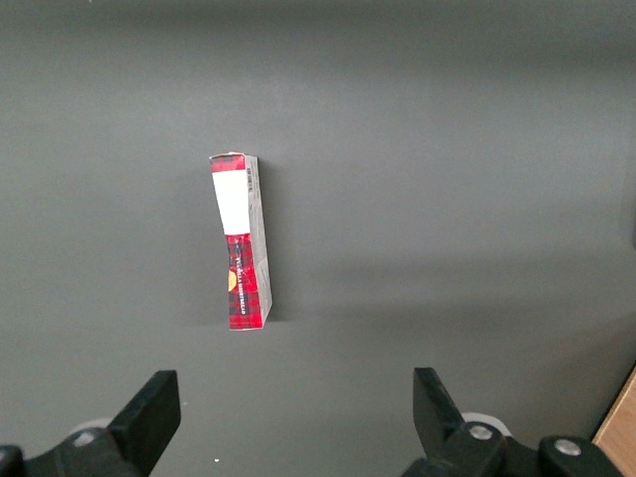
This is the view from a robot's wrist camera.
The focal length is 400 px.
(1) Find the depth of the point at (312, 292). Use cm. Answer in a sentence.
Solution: The point at (312, 292) has a depth from the camera of 55.4 centimeters.
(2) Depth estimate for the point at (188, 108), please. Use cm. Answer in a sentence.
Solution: From the lens, the point at (188, 108) is about 51.1 centimeters away.
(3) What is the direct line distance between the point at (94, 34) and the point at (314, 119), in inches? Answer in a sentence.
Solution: The vector from the point at (94, 34) to the point at (314, 119) has a length of 11.3 inches.
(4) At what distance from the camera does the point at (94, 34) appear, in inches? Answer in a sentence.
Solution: Relative to the camera, the point at (94, 34) sits at a depth of 19.5 inches.
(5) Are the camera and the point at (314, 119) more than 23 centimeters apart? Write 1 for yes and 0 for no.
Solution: 1
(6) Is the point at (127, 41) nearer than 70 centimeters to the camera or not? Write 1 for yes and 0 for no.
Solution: 1
